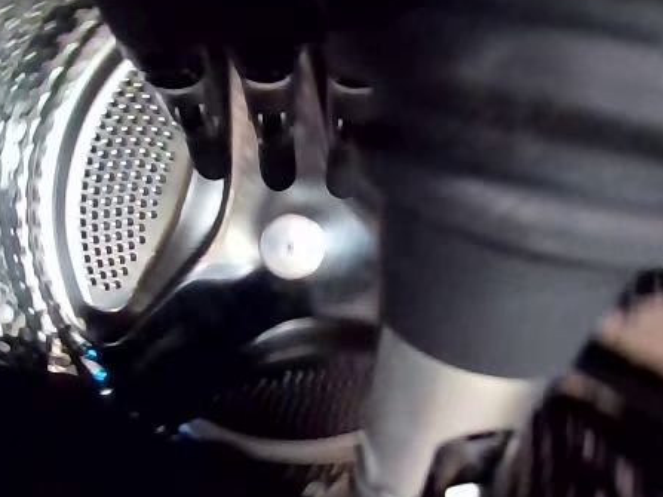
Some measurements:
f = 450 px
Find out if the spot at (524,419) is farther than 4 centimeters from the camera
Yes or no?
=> Yes
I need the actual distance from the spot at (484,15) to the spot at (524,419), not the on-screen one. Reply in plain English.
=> The direct distance between the spot at (484,15) and the spot at (524,419) works out to 6.2 centimeters.
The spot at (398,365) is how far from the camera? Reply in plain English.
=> In this image, the depth of the spot at (398,365) is roughly 8.6 centimeters.
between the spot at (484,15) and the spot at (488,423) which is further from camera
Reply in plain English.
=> Between the spot at (484,15) and the spot at (488,423), the more distant from the lens is the spot at (488,423).
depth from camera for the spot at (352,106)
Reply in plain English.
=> The depth of the spot at (352,106) is 7.8 centimeters.
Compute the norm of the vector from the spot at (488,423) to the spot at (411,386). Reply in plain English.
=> The spot at (488,423) and the spot at (411,386) are 1.5 centimeters apart.
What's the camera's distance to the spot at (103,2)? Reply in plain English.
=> The spot at (103,2) appears at a camera distance of 7.2 centimeters.
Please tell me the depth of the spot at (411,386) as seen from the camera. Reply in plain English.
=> The range from the camera to the spot at (411,386) is 8.6 centimeters.
